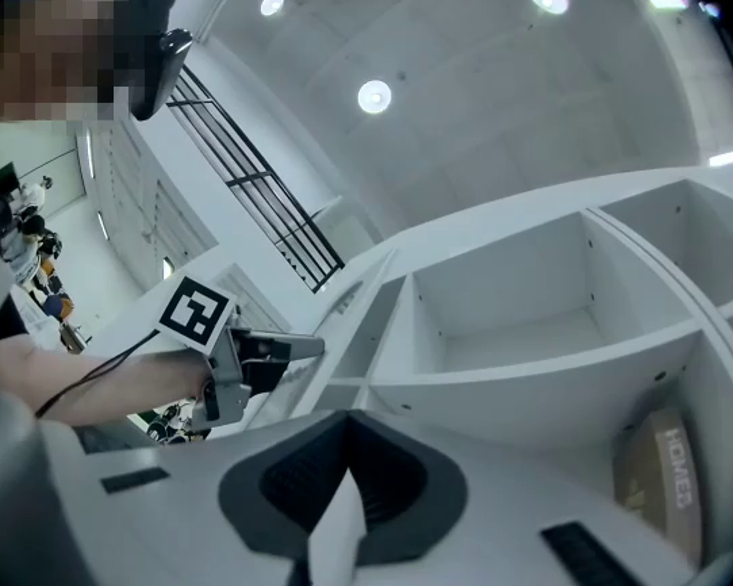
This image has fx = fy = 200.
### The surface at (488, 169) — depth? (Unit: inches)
137.7 inches

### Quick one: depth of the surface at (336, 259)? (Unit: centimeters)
276.8 centimeters

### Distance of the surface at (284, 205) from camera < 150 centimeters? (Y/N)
N

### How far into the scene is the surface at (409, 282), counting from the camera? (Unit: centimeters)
48.0 centimeters

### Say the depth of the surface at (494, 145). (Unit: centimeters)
318.2 centimeters

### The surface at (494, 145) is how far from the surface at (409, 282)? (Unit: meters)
4.572 meters

